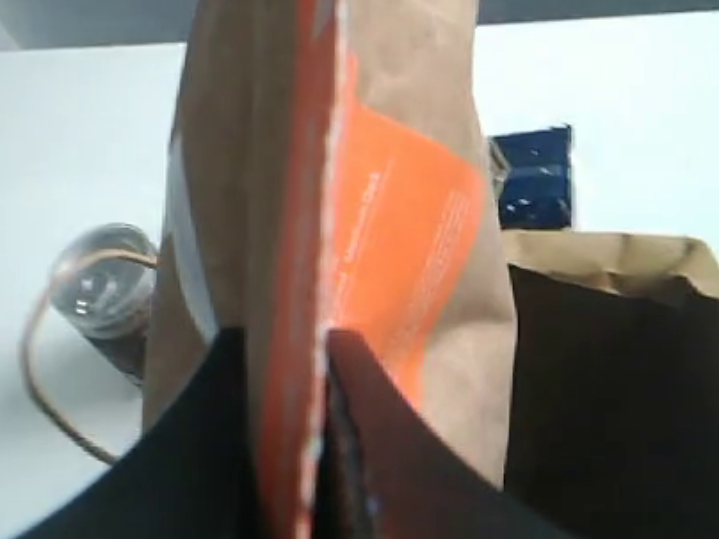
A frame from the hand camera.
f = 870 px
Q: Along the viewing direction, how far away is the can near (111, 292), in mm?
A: Roughly 563 millimetres
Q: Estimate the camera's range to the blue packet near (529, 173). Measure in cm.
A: Roughly 67.9 centimetres
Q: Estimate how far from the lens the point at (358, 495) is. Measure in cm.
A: Roughly 8.0 centimetres
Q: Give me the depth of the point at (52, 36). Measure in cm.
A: Roughly 131.3 centimetres
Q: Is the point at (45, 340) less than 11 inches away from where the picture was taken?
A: No
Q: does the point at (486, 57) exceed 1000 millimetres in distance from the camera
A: No
